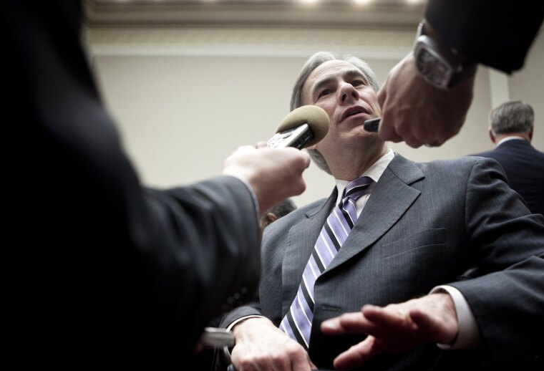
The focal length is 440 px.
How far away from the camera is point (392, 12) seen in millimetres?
5423

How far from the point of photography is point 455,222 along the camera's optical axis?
1.05 m

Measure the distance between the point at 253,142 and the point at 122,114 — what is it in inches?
64.7

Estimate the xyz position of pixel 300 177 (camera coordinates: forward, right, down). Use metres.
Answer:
(0.70, 0.05, -0.01)

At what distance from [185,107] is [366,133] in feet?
13.6

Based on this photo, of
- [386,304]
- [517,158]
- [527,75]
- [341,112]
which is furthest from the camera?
[527,75]

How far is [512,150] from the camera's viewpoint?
8.15 feet

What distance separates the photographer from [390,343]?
76 cm

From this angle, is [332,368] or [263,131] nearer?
[332,368]

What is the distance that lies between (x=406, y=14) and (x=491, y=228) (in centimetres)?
506

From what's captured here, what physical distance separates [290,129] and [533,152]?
77.5 inches

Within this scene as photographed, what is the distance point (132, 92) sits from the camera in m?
5.40

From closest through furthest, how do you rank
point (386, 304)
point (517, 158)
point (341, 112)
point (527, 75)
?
point (386, 304) → point (341, 112) → point (517, 158) → point (527, 75)

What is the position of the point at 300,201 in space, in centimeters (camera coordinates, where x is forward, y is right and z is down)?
(511, 33, 19)

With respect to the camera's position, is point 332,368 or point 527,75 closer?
point 332,368

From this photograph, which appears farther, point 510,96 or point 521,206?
point 510,96

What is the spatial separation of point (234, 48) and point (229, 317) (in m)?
4.80

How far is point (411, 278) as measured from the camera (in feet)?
3.31

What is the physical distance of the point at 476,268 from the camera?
100 cm

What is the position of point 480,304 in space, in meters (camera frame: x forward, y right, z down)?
(0.83, 0.39, 0.22)

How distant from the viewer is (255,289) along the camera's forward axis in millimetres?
547

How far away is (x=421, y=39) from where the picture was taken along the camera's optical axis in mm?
826

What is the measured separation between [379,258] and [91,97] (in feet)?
2.74
